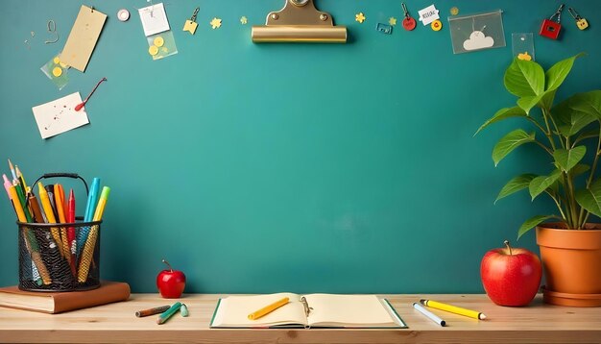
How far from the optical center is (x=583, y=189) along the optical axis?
1.43 metres

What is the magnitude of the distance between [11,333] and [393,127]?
0.99m

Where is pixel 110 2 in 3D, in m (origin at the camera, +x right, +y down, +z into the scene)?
(-0.49, -0.44, 1.57)

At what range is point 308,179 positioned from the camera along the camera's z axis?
5.18 feet

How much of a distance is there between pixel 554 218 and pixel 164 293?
1019 millimetres

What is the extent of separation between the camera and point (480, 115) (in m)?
1.59

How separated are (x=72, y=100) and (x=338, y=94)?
26.8 inches

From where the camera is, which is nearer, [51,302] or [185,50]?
[51,302]

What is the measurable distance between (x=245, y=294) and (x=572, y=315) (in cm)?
77

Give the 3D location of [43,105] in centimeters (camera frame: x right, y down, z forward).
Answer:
(-66, -17, 157)

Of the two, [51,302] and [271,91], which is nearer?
[51,302]

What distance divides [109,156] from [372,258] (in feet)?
2.38

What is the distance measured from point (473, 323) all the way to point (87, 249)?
2.86ft

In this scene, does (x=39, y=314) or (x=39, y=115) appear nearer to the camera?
(x=39, y=314)

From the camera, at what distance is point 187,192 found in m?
1.57

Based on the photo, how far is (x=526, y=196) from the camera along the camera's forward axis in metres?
1.59

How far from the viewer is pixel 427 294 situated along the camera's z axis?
1575mm

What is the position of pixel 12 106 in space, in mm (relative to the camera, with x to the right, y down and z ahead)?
(-742, -169, 1570)

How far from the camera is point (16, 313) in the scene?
131cm

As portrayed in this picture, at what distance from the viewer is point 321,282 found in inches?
61.9

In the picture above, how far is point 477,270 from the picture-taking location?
62.4 inches
